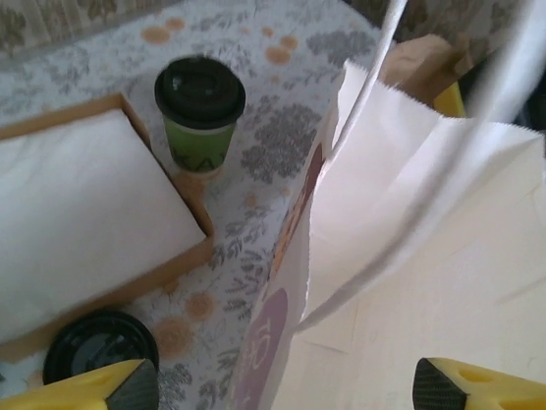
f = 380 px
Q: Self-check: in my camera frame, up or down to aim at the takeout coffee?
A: up
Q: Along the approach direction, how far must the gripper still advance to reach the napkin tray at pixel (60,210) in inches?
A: 11
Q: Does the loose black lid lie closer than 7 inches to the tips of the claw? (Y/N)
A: N.
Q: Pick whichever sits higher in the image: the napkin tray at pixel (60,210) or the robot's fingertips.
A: The napkin tray at pixel (60,210).
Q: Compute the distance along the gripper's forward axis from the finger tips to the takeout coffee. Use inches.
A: 12
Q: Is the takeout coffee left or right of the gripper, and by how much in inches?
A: 3 left
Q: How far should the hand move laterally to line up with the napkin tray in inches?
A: 8 left
